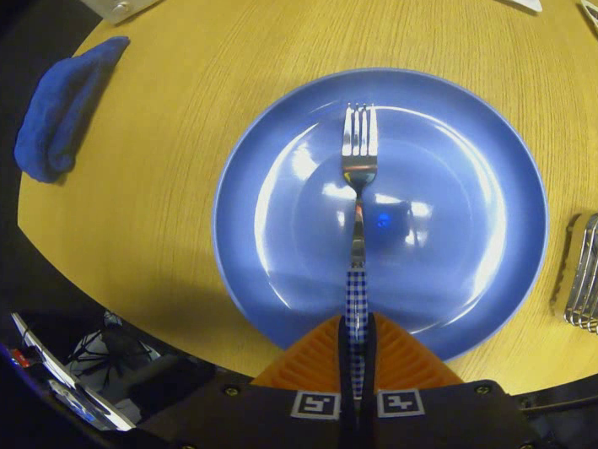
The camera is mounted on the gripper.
I'm wondering how far point <535, 143> is from point <554, 79>.
1. 2.9 centimetres
2. 9.2 centimetres
3. 1.6 centimetres
4. 5.1 centimetres
2
In this picture, how far from the camera is point <554, 79>?
1. 25.0 centimetres
2. 13.1 centimetres
2
What's the as-the-crow-flies distance from point <519, 246> to the big blue plate near <471, 176>?
1. 10.8 centimetres
2. 6.5 centimetres
2
Depth reading at the fork near <358, 176>?
1. 16.3 centimetres
2. 24.5 centimetres
1
What depth would a depth sensor at the camera report for point <395, 354>?
1. 9.5 centimetres
2. 1.5 centimetres
3. 5.1 centimetres
4. 2.7 centimetres
1
